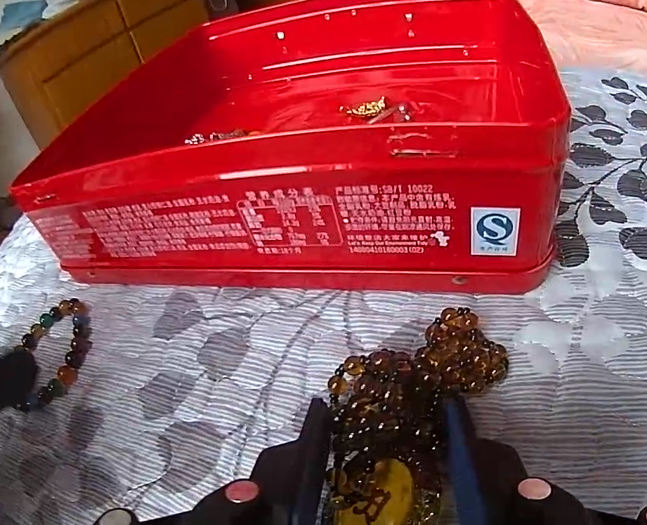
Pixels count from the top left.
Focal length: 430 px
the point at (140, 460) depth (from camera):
13.5 cm
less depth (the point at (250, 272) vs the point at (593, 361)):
the point at (593, 361)
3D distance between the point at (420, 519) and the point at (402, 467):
1.5 cm
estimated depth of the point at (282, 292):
17.3 cm
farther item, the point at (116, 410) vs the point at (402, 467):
the point at (116, 410)
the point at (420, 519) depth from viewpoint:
9.0 cm
